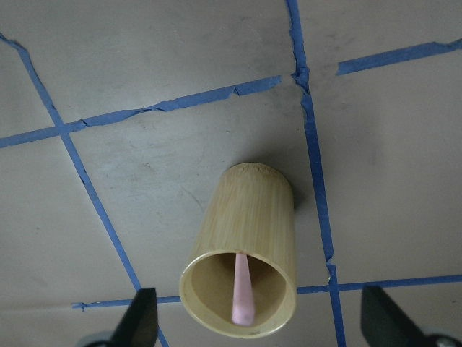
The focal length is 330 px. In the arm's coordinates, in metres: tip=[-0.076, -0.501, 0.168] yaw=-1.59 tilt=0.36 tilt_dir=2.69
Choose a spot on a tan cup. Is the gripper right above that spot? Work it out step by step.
Tan cup: pixel (249, 215)
Going straight down, the gripper lands at: (273, 160)
Error right in the image ≈ -0.013 m
Error up in the image ≈ -0.007 m
Image right, in the arm's axes = (cos(yaw), sin(yaw)) = (cos(-1.59), sin(-1.59)) = (-0.019, -1.000)
Image up, in the arm's axes = (-sin(yaw), cos(yaw)) = (1.000, -0.019)
Move = error right × image right + error up × image up = -0.013 × (-0.019, -1.000) + (-0.007) × (1.000, -0.019) = (-0.007, 0.013) m
Target = tip + move = (-0.076, -0.501) + (-0.007, 0.013) = (-0.083, -0.488) m
Distance to move = √((-0.007)² + 0.013²) = 0.015 m
Lined up (within 0.02 m)? 0.015 < 0.02, so yes
